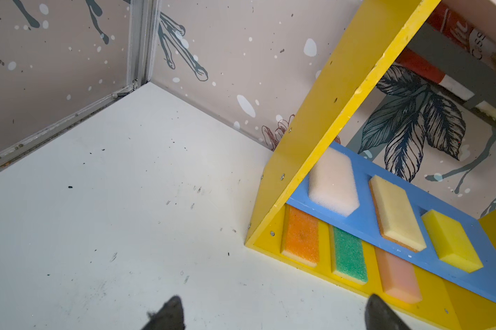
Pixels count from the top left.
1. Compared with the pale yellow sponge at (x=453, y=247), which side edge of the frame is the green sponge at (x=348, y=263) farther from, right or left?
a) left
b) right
b)
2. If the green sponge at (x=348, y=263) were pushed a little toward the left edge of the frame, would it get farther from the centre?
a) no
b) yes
a)
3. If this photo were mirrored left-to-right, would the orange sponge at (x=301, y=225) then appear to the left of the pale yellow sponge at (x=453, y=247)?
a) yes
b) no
b)
